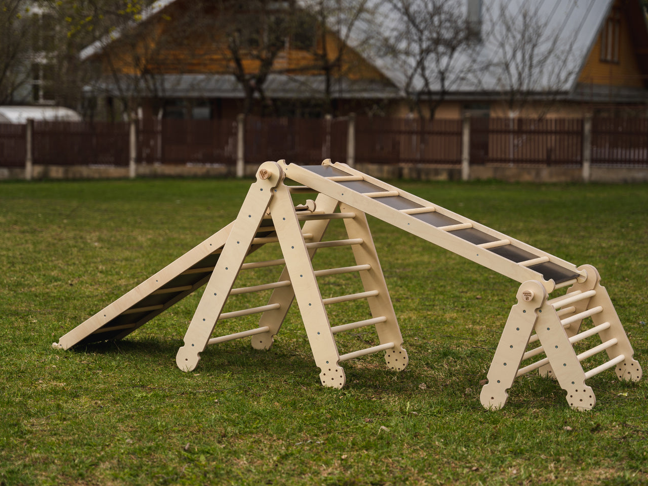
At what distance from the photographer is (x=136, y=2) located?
83.7 feet

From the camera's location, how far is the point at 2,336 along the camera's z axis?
5997 millimetres

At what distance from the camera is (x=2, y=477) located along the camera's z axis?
349 cm

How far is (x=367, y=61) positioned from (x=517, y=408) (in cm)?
2804

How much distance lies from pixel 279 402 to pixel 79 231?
350 inches

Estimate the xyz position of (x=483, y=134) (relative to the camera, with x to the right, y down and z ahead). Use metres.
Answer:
(5.04, -3.43, 25.33)

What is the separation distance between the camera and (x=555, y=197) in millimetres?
19318

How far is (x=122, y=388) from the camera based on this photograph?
15.7ft

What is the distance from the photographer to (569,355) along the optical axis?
171 inches

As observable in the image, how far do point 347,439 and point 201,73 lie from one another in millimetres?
31661

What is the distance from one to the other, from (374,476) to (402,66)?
28.7 metres

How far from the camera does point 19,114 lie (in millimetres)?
34560

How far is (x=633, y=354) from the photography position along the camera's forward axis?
16.8 ft

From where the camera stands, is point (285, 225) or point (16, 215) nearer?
point (285, 225)

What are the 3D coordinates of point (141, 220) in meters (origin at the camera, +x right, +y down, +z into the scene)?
(-3.26, -0.40, 14.44)

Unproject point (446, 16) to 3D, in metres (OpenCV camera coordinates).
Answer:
(4.64, -8.56, 30.40)

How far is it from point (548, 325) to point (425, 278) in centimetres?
484

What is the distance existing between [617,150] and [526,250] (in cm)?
2074

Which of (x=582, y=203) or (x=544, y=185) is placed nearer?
(x=582, y=203)

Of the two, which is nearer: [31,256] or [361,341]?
[361,341]

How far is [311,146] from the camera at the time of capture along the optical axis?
26823 mm

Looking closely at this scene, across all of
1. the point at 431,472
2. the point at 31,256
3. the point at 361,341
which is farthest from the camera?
the point at 31,256

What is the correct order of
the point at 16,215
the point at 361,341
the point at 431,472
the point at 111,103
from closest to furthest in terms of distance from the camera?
the point at 431,472 < the point at 361,341 < the point at 16,215 < the point at 111,103
